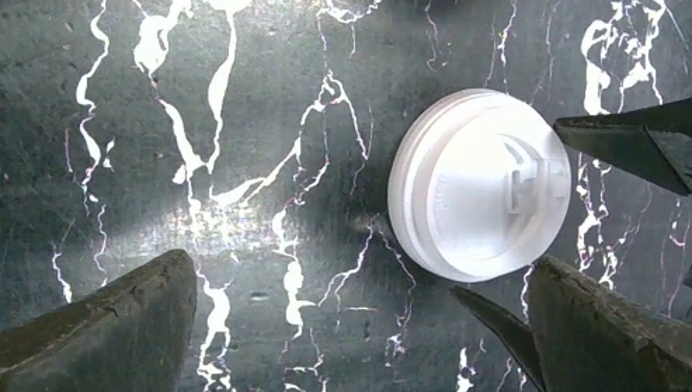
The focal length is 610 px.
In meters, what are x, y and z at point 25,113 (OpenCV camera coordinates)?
(-0.110, -0.028, 0.211)

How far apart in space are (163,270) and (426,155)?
156 mm

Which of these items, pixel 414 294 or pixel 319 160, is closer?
pixel 319 160

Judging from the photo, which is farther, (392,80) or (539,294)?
(392,80)

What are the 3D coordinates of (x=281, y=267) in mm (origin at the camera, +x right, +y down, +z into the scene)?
(-27, 31, 262)

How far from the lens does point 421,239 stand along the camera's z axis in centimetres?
27.2

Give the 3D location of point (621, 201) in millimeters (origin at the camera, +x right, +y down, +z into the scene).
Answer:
(157, 3, 339)

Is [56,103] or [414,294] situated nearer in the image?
[56,103]

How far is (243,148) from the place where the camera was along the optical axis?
244mm

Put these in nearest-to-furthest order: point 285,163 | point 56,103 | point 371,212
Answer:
point 56,103
point 285,163
point 371,212

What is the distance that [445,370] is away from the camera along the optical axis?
31.1cm

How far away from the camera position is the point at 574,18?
29.9 cm

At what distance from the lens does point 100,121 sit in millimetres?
221

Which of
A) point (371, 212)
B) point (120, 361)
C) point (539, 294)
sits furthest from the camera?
point (371, 212)

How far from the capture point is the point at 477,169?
0.899 feet

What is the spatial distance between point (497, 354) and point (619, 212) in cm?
10.8

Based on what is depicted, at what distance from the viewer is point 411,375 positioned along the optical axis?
0.304 metres

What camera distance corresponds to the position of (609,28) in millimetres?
309

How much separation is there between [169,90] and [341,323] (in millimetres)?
128

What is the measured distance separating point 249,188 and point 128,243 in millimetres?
51

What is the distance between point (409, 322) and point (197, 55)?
15.8cm

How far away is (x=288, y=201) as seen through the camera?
0.844 feet

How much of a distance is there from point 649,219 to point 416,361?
0.550 feet
